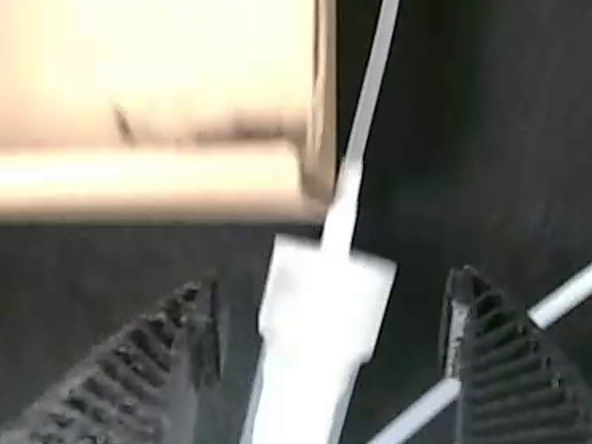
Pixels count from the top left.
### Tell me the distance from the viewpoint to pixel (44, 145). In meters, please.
0.162 m

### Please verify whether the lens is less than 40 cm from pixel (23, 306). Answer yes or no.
Yes

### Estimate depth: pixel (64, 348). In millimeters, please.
159 mm

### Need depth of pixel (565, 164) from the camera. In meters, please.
0.143 m

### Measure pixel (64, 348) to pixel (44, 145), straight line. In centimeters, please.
4.5 cm

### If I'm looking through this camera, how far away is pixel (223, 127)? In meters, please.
0.154 m

